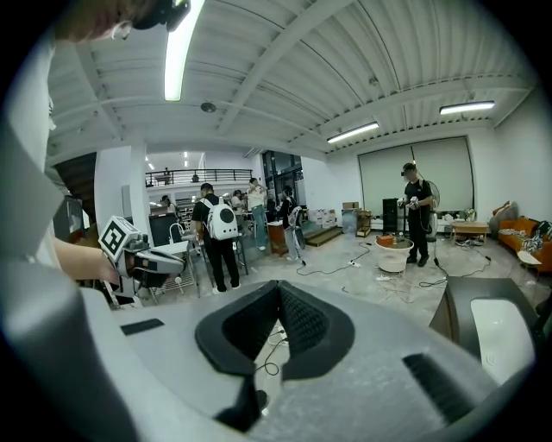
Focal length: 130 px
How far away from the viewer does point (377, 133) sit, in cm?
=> About 282.2 cm.
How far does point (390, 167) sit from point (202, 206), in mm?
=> Somewhere around 4976 mm.
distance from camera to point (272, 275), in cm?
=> It's roughly 219.2 cm from the lens.
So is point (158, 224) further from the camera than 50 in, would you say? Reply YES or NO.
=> YES
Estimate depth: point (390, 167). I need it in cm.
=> I'd estimate 315.4 cm.
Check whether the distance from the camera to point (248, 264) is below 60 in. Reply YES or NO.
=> NO
